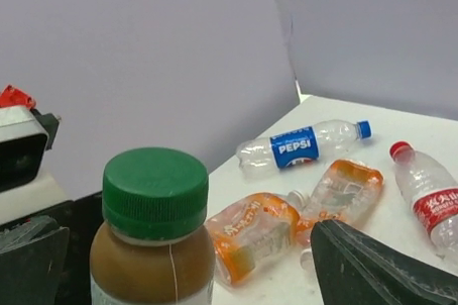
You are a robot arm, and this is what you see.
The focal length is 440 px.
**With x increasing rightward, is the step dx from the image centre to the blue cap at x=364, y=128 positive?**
Yes

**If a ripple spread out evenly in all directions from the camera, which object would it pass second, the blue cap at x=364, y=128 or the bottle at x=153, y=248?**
The blue cap

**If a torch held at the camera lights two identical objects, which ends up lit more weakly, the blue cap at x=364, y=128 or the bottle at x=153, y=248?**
The blue cap

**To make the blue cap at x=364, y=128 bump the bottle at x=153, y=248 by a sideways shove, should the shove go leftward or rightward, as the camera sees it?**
Leftward

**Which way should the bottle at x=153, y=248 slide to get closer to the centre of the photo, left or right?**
Right

